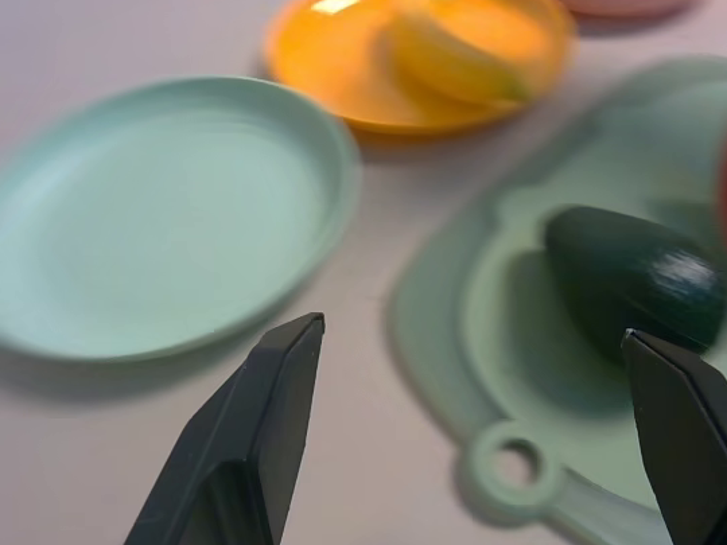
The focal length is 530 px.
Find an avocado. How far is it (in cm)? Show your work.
Pixel: (625, 271)
Opposite edges: (557, 288), (719, 272)
Size in the image = √((719 − 557)² + (288 − 272)²) = 163 px
Actual size ≈ 5.9 cm
Depth = focal length × actual size ÷ size in the image = 530 × 5.9 ÷ 163 = 19.2 cm
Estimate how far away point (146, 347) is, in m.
0.231
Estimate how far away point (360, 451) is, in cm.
21.9
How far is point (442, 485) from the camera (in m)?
0.210
